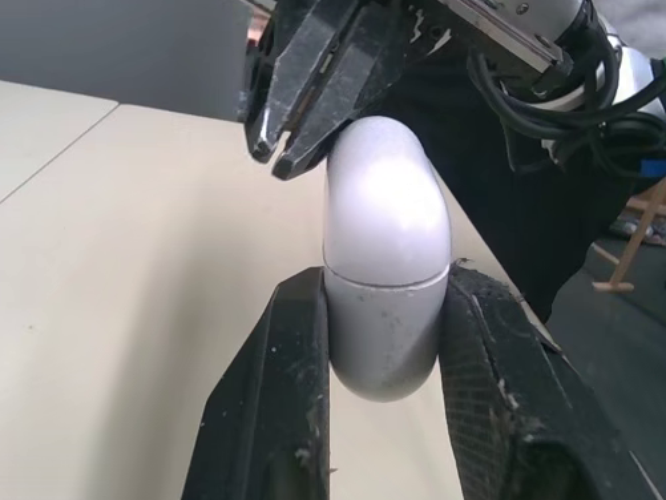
### Which object lies further away from the lens, the case at (384,240) or the surface at (20,399)? Answer in a sentence.
That would be the surface at (20,399).

### Quick check: how far is the surface at (59,379) from the case at (384,240)? Tell me briefly.
Close to 219 millimetres.

### i need the depth for the surface at (60,148)
Tell me briefly.
Maybe 473 millimetres.

### does the surface at (59,379) sit closer to the lens than the surface at (93,249) does
Yes.

### What's the distance from my viewpoint to the surface at (209,302)? Answer in a sentence.
Its depth is about 310 millimetres.

### What depth does the camera see the surface at (201,334) at? Tell me briefly.
About 284 millimetres.

### For this image, determine the depth of the surface at (477,251). Tell me briefly.
Maybe 452 millimetres.

